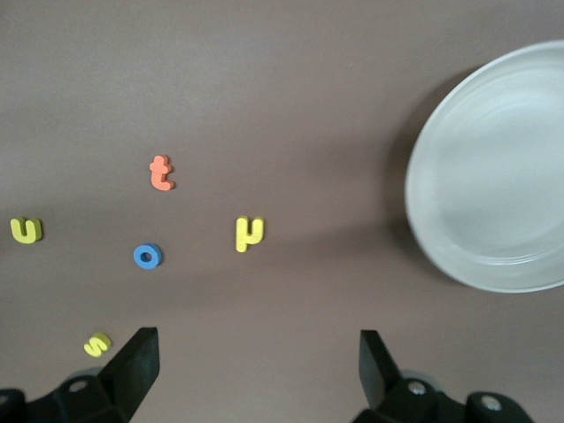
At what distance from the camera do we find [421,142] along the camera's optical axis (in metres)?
0.265

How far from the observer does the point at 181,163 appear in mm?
307

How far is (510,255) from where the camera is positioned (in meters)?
0.301

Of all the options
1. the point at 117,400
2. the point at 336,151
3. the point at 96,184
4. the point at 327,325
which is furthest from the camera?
the point at 327,325

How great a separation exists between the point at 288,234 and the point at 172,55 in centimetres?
18.3

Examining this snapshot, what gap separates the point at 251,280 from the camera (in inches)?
13.21

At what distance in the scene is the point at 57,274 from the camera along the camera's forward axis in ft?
1.145

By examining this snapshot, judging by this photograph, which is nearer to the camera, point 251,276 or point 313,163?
point 313,163

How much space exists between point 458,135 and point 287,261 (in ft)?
0.602

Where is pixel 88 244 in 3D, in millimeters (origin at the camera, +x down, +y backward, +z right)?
(33, -337, -191)

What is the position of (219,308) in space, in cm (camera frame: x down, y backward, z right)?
(9.8, -34.7, -6.4)

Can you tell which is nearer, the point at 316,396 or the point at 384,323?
the point at 384,323

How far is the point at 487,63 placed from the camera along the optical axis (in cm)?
26.6

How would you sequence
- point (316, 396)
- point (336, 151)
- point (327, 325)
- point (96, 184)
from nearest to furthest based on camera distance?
point (336, 151) < point (96, 184) < point (327, 325) < point (316, 396)

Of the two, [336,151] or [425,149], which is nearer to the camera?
[425,149]

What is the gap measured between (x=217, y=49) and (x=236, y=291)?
0.722 feet

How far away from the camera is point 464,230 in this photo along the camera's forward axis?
0.975 feet

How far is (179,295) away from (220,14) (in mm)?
258

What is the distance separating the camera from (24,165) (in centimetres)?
31.8

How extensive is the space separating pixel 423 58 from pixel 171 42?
203 millimetres

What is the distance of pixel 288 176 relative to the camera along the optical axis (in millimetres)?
303

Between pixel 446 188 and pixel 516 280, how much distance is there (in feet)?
0.352

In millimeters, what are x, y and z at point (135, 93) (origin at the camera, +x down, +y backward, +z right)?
(-101, -292, -125)
